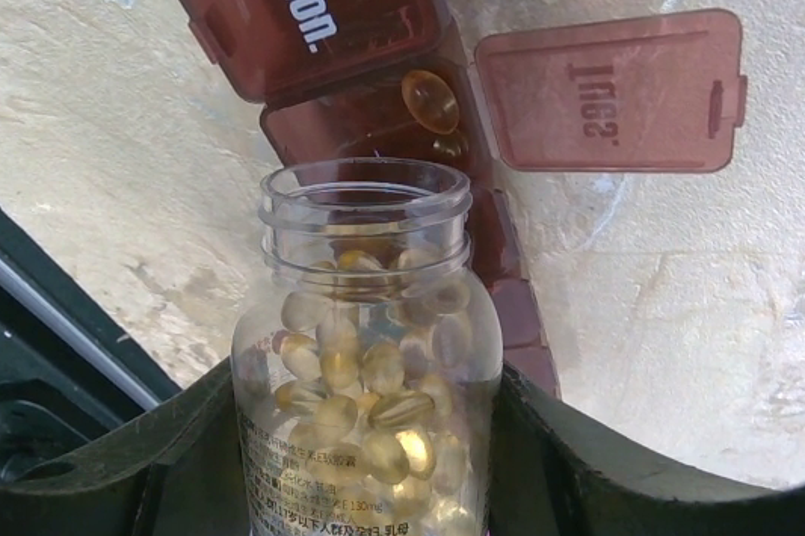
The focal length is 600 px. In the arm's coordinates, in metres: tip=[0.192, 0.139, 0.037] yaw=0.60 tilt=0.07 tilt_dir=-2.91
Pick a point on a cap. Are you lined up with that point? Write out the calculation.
Cap: at (633, 95)
Where the gripper would land: (378, 262)
Error right in the image ≈ 0.040 m
Error up in the image ≈ 0.077 m
Image right, in the arm's axes = (cos(yaw), sin(yaw)) = (cos(0.60), sin(0.60)) = (0.825, 0.565)
Image up, in the arm's axes = (-sin(yaw), cos(yaw)) = (-0.565, 0.825)
Move = error right · image right + error up · image up = 0.040 · (0.825, 0.565) + 0.077 · (-0.565, 0.825) = (-0.011, 0.086) m
Target = tip + move = (0.192, 0.139) + (-0.011, 0.086) = (0.181, 0.225) m
Distance to move = √((-0.011)² + 0.086²) = 0.087 m
Lined up (within 0.02 m)? 0.087 ≥ 0.02, so no
